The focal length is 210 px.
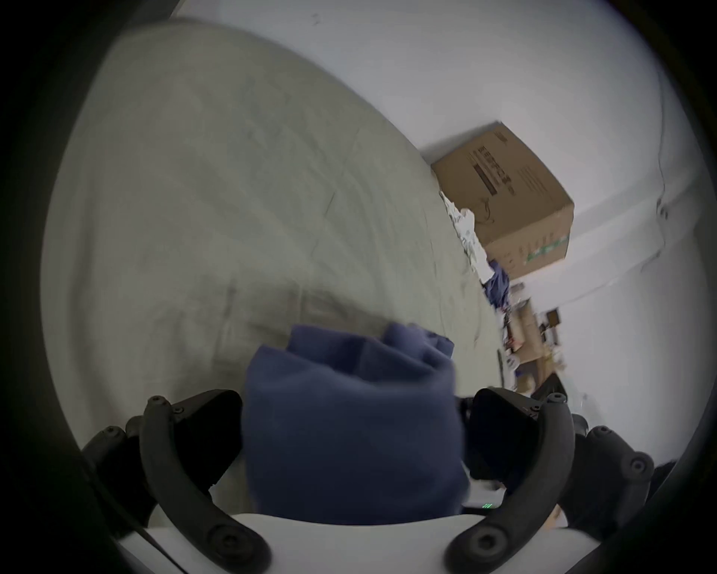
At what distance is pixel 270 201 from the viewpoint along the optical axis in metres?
0.148

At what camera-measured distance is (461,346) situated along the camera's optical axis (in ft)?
1.106

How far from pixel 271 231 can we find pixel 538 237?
3.153 feet

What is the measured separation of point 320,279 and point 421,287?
17.2cm

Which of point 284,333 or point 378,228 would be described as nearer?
point 284,333

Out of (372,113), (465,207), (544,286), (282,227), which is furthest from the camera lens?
(544,286)

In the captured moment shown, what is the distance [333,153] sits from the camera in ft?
0.817

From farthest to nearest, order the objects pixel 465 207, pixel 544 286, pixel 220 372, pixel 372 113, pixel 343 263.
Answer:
pixel 544 286 > pixel 465 207 > pixel 372 113 > pixel 343 263 > pixel 220 372

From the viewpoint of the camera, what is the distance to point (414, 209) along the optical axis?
1.309 ft

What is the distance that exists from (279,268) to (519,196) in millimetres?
931

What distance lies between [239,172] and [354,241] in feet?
0.409

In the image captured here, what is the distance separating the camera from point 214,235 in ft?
0.354

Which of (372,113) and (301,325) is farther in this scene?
(372,113)

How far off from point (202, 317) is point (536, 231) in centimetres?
96.4

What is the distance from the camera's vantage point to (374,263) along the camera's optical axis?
222 mm

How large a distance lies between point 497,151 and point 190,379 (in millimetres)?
1198

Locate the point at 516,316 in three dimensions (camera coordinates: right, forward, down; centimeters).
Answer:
(116.6, 127.9, 21.4)

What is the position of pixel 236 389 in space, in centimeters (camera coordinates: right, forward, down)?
(-6.2, 8.8, 5.2)

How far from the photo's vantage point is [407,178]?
0.467m

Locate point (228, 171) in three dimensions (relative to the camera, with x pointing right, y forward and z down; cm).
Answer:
(-10.0, 12.7, -8.9)

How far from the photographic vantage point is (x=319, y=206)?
0.189 meters

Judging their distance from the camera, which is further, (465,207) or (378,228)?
(465,207)

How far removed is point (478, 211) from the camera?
767 millimetres
